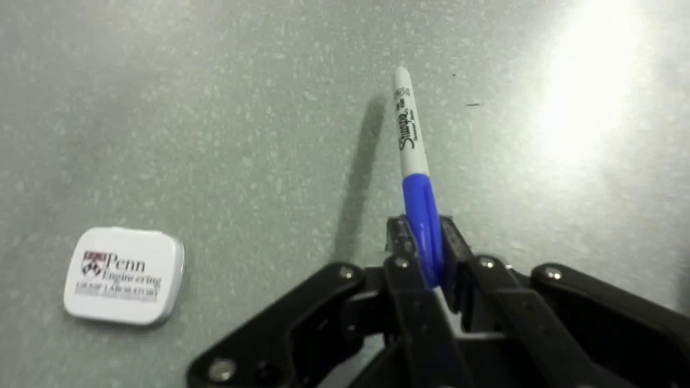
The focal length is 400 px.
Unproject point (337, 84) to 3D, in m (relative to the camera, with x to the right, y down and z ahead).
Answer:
(-0.006, -0.072, 0.257)

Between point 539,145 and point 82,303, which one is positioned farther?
point 539,145

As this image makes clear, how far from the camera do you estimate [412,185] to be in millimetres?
169

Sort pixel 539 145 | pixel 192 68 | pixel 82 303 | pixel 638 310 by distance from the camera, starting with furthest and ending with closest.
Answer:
pixel 192 68, pixel 539 145, pixel 82 303, pixel 638 310

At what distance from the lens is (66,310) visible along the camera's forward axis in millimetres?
230

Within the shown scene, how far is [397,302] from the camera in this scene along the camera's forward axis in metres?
0.099

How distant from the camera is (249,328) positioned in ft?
0.316

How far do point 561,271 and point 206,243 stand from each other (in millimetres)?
189

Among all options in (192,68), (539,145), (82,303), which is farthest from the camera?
(192,68)

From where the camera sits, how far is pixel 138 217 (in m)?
0.241

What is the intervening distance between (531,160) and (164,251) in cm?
22.1

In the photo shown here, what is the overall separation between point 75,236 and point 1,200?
56 mm

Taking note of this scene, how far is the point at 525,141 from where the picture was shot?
0.794 ft

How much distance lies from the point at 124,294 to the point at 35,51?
0.187 meters

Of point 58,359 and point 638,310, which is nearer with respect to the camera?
point 638,310

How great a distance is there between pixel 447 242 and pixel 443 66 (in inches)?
6.03

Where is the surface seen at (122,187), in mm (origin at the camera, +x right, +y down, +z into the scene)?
(-140, -5, 246)

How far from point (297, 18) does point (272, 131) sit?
0.273 ft

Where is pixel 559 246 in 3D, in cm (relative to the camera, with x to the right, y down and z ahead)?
(12.1, 2.9, 22.6)

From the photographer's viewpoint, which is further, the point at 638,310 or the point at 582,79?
the point at 582,79

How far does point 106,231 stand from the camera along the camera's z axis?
0.225 metres

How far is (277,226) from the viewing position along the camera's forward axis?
236 mm

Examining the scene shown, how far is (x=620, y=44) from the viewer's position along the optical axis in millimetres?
255
